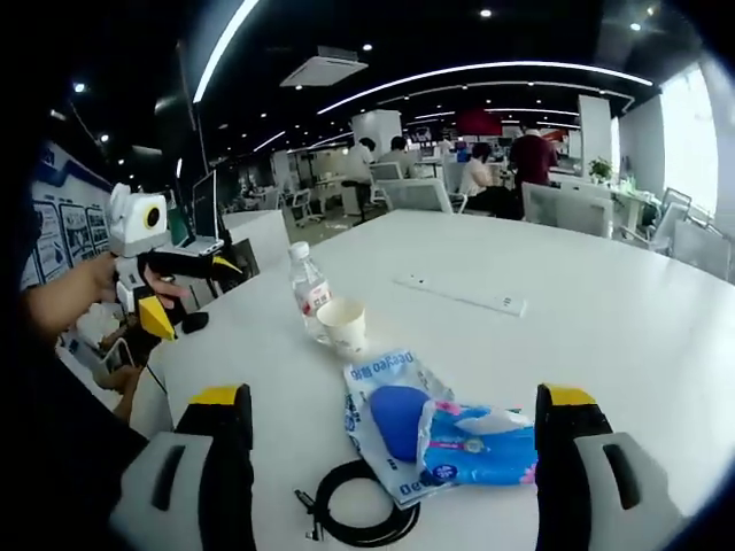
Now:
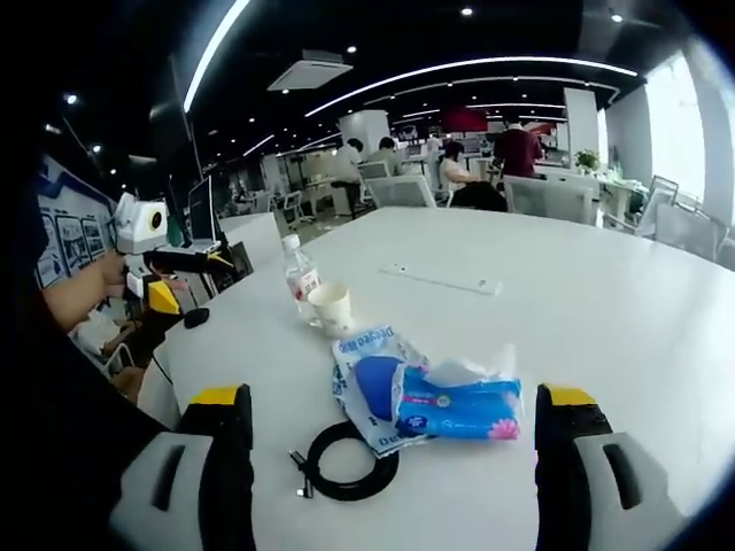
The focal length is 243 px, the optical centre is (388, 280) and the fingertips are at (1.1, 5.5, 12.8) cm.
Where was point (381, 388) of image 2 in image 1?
[401, 426]
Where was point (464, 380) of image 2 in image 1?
[500, 428]
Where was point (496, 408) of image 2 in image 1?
[528, 452]
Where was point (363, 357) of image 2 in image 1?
[379, 386]
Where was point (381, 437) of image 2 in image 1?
[402, 484]
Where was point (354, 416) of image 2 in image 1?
[369, 456]
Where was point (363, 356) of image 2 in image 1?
[379, 385]
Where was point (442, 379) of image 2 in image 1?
[476, 426]
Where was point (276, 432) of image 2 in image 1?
[280, 463]
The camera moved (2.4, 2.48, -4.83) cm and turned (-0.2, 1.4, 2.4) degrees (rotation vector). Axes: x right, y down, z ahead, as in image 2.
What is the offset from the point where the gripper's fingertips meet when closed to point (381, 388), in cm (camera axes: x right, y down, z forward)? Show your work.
Match in image 1: (401, 426)
Lens distortion: too large to triangulate
Depth ≈ 28.7 cm
Right of the camera ≈ -0.8 cm
Down from the camera ≈ 13.8 cm
From the fingertips = (right, down, depth) − fingertips = (-0.8, 13.8, 28.7) − (1.1, 5.5, 12.8) = (-1.9, 8.3, 15.9) cm
Would closing now pinch that exact spot? no
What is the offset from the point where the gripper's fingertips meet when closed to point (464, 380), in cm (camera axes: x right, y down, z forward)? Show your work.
Match in image 1: (500, 428)
Lens distortion: too large to triangulate
Depth ≈ 20.9 cm
Right of the camera ≈ 7.3 cm
Down from the camera ≈ 9.6 cm
From the fingertips = (right, down, depth) − fingertips = (7.3, 9.6, 20.9) − (1.1, 5.5, 12.8) = (6.2, 4.1, 8.1) cm
Would closing now pinch that exact spot? no
